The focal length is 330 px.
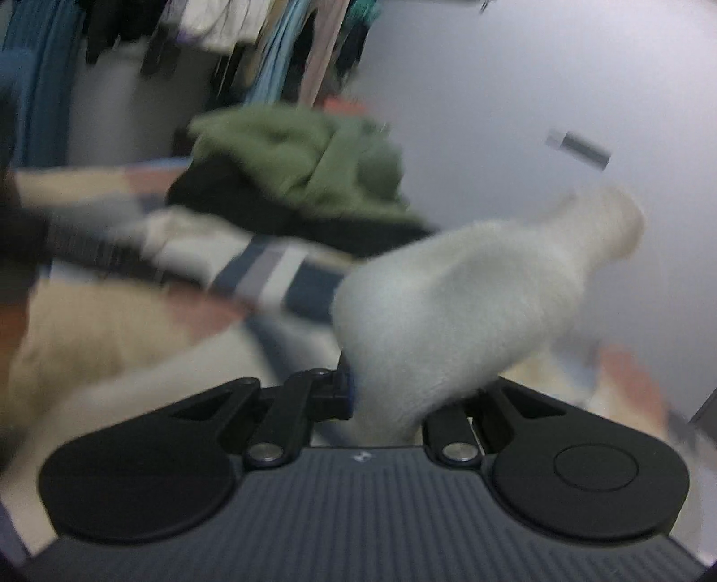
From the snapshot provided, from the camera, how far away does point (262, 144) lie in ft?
2.20

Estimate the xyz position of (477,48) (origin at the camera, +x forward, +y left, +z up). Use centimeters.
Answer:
(159.6, -69.3, 139.8)

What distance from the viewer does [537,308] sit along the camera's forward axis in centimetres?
7.5

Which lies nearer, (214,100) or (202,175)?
(202,175)

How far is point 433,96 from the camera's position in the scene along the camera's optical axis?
72.96 inches

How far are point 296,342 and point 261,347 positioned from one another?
0.04 m

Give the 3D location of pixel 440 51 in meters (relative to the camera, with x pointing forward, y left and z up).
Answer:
(1.747, -0.490, 1.457)

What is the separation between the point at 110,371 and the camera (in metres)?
0.25

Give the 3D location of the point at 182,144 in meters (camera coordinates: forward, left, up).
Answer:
(1.915, 1.259, 0.913)

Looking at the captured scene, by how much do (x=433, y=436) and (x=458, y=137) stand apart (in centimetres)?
202.6

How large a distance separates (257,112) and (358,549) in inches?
33.81

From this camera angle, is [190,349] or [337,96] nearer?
[190,349]

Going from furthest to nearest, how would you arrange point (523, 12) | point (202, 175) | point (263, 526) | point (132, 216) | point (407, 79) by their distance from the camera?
point (407, 79), point (523, 12), point (202, 175), point (132, 216), point (263, 526)

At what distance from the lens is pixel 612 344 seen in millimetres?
598

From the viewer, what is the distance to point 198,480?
0.04m

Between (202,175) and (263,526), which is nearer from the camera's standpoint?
(263,526)

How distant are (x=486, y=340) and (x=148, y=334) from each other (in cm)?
34.9

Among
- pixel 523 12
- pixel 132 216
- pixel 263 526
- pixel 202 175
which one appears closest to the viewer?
pixel 263 526

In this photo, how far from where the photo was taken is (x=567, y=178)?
1.46 meters

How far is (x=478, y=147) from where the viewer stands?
5.738 ft

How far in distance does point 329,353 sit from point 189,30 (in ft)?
4.51

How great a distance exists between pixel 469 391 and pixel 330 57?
2.01 metres

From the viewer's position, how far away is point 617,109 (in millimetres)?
1183
